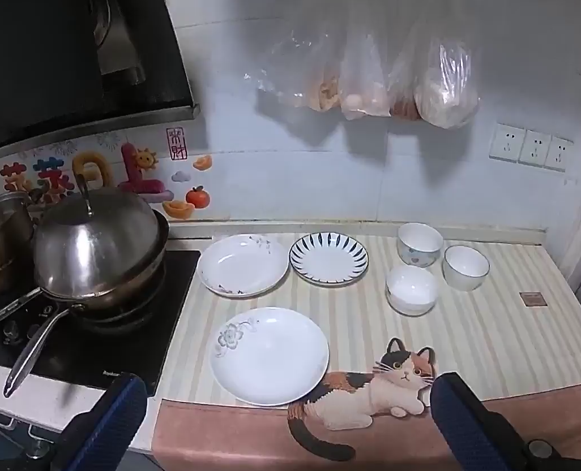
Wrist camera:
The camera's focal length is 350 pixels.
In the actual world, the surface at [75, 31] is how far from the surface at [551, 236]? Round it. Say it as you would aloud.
Forty-nine inches
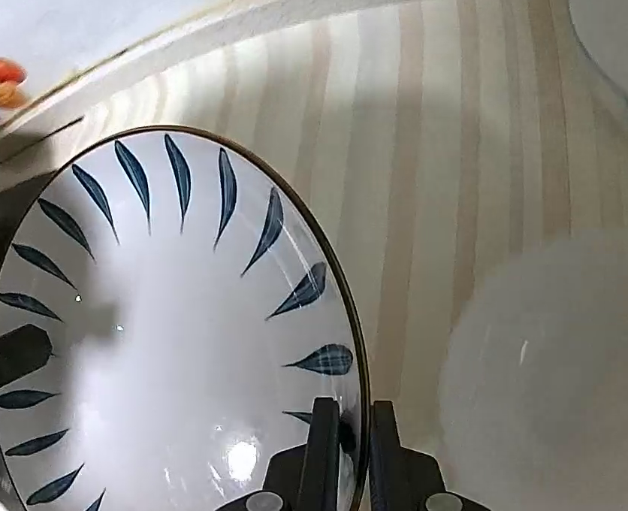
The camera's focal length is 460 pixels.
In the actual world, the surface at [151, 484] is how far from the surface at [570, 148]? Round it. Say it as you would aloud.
Ten inches
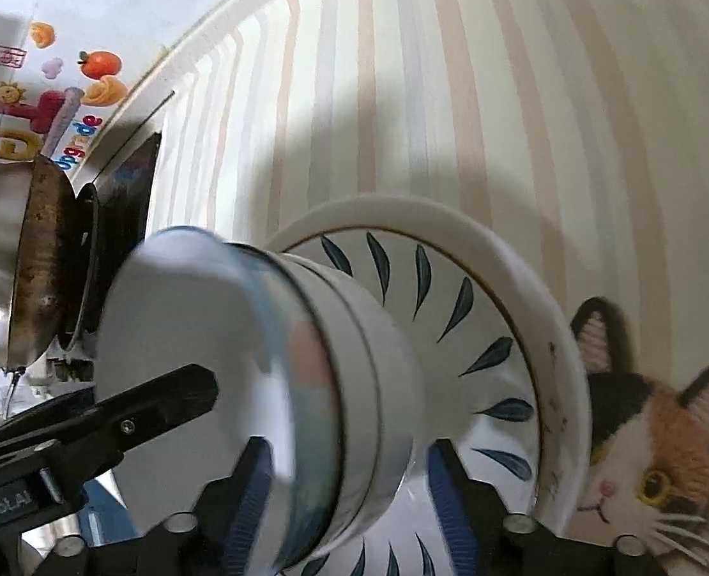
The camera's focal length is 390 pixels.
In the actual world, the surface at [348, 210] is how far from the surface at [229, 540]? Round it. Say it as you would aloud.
Five inches
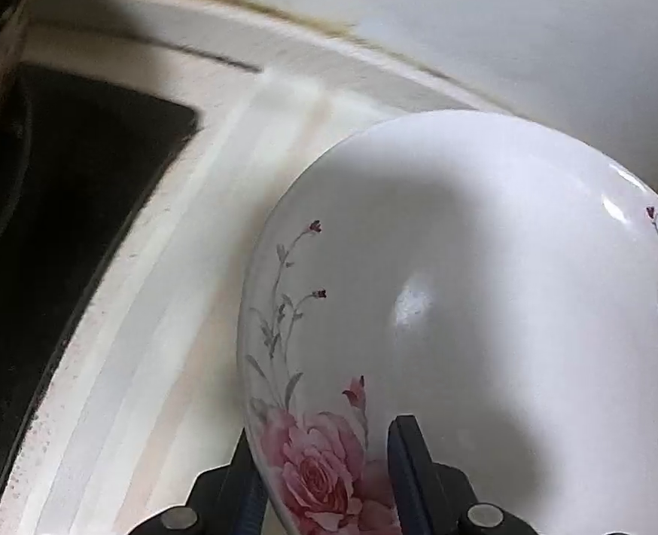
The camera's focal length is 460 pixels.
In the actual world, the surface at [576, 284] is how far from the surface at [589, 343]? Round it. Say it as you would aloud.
One inch
